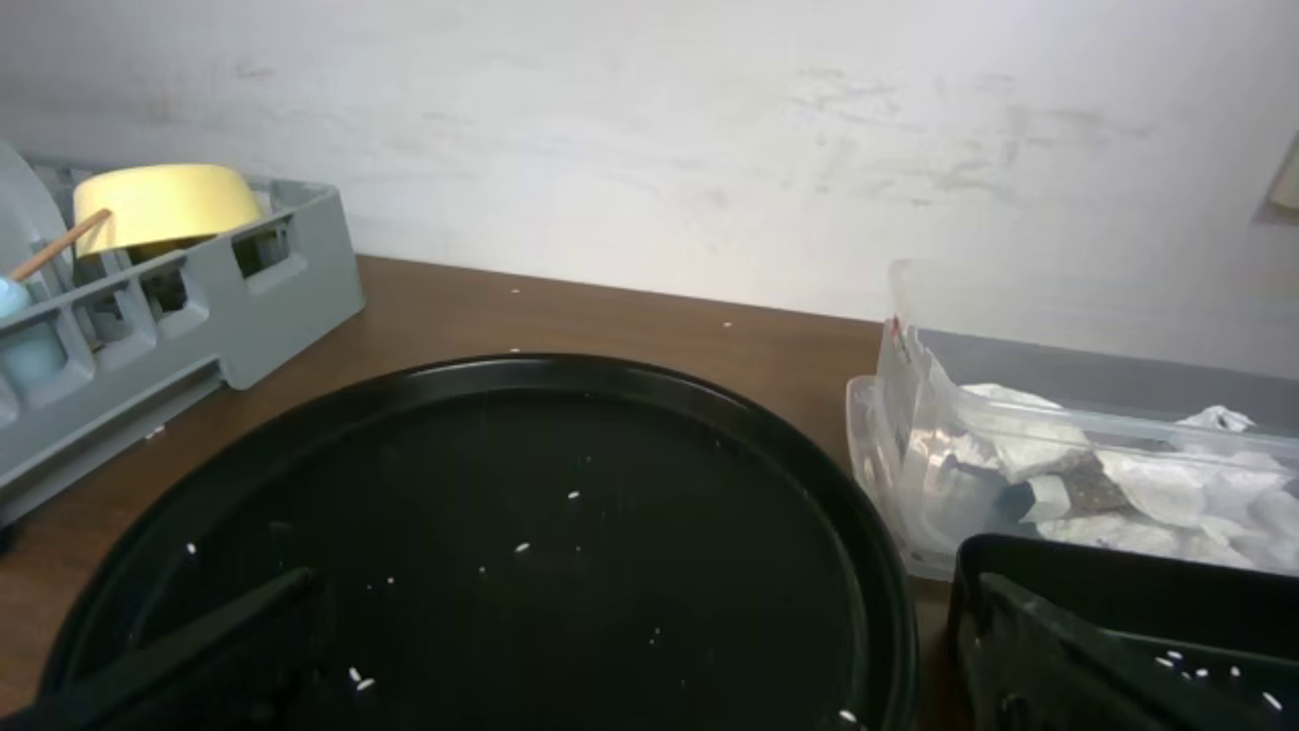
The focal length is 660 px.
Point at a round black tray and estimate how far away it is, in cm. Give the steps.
Pixel: (597, 549)
Opposite edges: (121, 540), (890, 543)
Apparent span = sqrt((890 - 121)**2 + (543 - 540)**2) = 769 px
True span ~ 35.8 cm
Depth = focal length * true span / apparent span = 660 * 35.8 / 769 = 30.7 cm
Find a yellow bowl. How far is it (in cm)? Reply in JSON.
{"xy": [173, 202], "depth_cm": 42.3}
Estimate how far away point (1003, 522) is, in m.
0.319
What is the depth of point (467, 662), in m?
0.271
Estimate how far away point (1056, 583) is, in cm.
29.8
